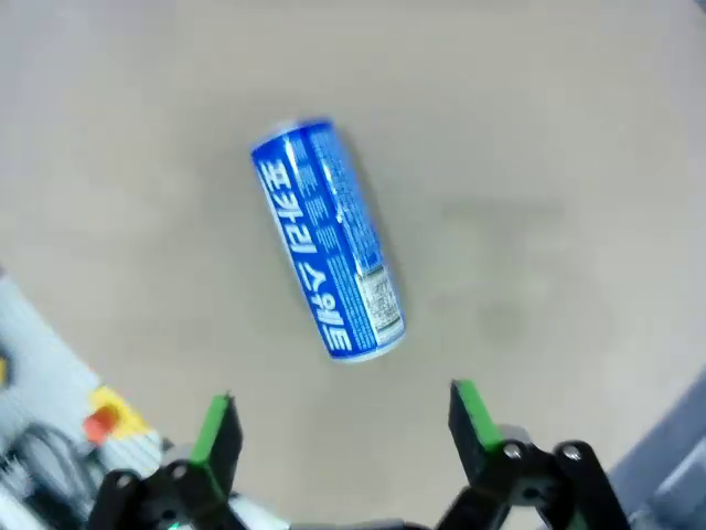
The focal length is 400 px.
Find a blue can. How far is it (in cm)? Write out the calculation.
Pixel: (302, 165)
Opposite edges: (288, 125), (373, 356)
Apparent size = √((373 − 288)² + (356 − 125)²) = 246 px
Real size ≈ 13.2 cm
Distance from the camera = focal length × real size ÷ apparent size = 400 × 13.2 ÷ 246 = 21.5 cm
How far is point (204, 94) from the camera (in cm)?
24.5
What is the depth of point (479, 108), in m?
0.229
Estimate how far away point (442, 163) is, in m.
0.239
